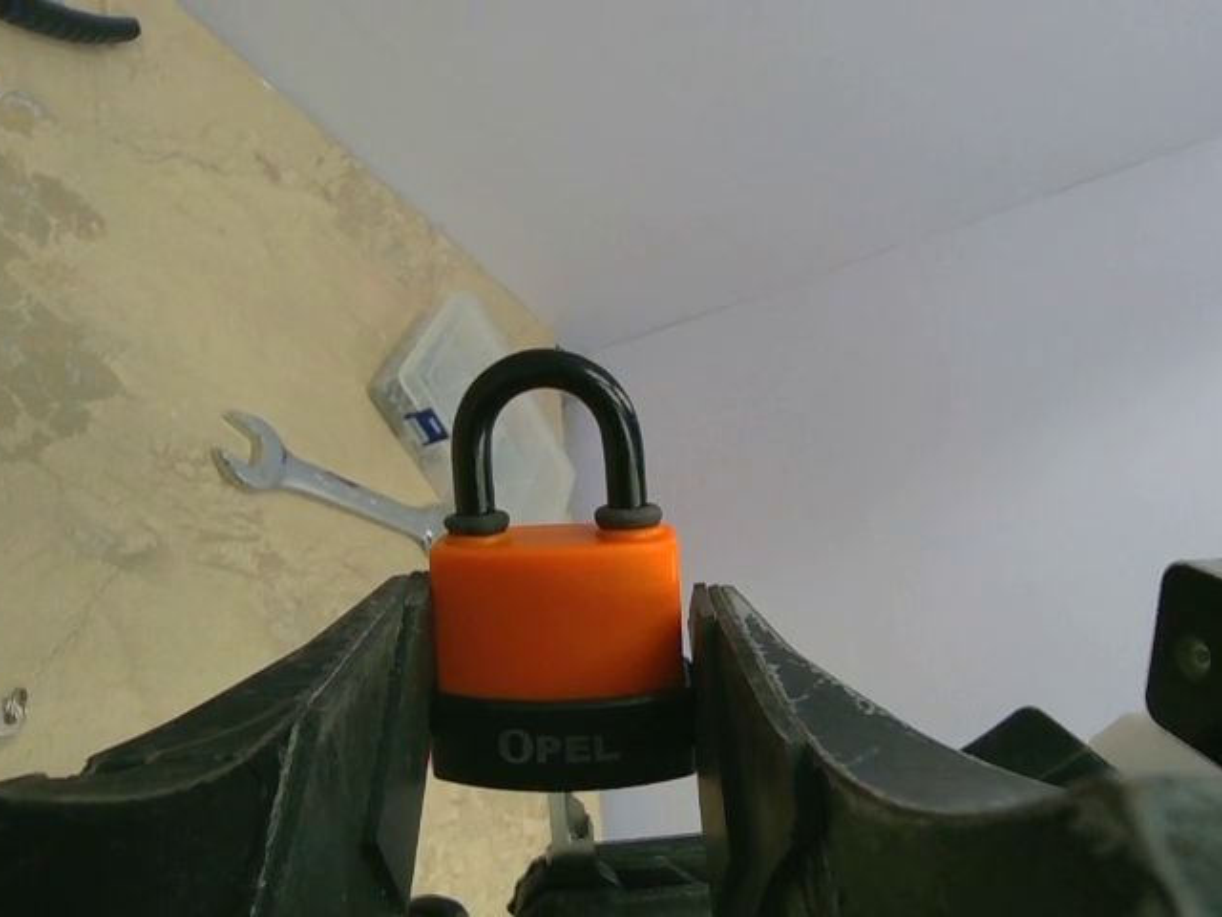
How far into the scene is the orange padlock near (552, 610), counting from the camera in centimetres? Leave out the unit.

12.7

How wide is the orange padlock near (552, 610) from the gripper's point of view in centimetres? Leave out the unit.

4.0

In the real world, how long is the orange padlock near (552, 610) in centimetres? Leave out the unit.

6.9

